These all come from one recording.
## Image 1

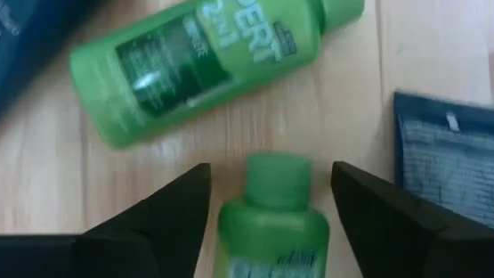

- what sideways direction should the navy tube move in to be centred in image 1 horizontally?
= left
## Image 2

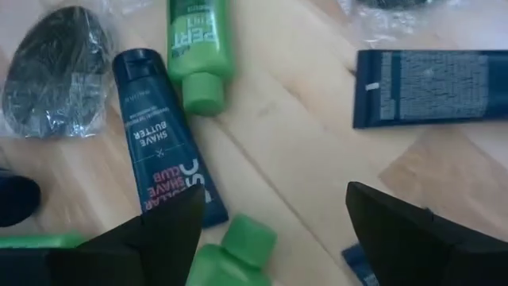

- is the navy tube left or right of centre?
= left
